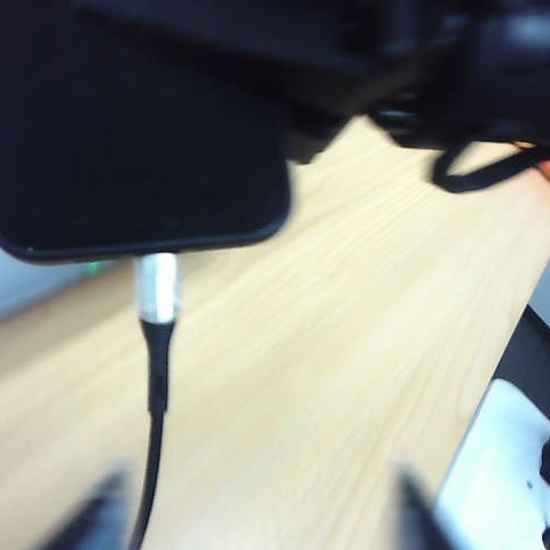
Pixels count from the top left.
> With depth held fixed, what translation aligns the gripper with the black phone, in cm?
4.0 centimeters left and 4.3 centimeters up should do it.
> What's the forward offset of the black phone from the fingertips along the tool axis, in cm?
That'd be 7.0 centimeters.
